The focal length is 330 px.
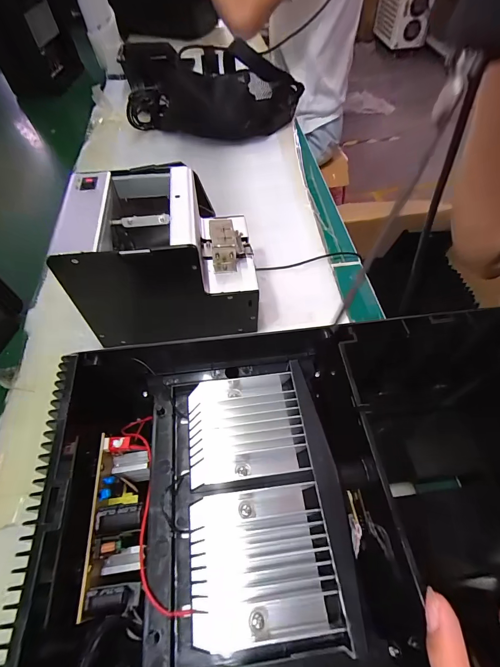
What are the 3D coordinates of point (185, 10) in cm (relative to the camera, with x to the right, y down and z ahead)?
(-19.2, -96.5, 97.9)

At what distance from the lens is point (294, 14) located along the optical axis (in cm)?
81.6

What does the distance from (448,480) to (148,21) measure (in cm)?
142.7

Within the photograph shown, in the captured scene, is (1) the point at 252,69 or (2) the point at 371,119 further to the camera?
(2) the point at 371,119

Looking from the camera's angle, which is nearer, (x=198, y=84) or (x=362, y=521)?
(x=362, y=521)

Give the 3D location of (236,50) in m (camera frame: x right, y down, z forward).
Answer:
(-0.024, -0.506, 0.586)

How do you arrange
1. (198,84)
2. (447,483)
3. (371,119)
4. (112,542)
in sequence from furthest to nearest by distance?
(371,119) → (198,84) → (447,483) → (112,542)

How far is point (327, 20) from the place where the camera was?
0.853 metres

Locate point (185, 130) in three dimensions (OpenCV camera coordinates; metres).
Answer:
(-0.130, -0.409, 0.660)

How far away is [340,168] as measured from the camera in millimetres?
1214

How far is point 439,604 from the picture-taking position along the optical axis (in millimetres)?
129

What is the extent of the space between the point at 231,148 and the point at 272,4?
1.597ft

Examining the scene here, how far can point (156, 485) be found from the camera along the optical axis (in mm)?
211

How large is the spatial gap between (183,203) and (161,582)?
0.332m

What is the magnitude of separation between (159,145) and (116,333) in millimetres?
452

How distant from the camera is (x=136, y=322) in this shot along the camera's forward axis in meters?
0.349

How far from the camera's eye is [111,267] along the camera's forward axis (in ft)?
0.929

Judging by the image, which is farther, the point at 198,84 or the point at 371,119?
the point at 371,119

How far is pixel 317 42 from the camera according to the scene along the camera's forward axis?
2.918 ft

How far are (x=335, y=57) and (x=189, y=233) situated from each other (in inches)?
37.96

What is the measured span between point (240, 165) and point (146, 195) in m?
0.315

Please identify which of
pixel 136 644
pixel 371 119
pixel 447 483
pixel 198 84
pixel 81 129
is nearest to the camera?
pixel 136 644

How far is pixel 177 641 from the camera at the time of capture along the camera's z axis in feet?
0.558
